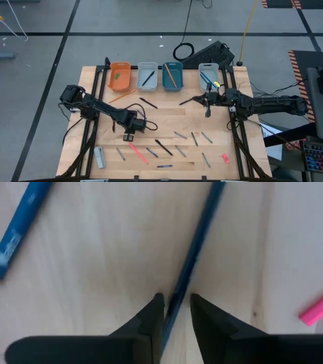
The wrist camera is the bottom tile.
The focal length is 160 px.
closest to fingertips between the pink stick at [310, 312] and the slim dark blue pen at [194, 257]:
The slim dark blue pen.
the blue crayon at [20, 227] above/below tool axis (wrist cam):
Up by 4.9 cm.
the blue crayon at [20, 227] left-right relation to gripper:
Left.
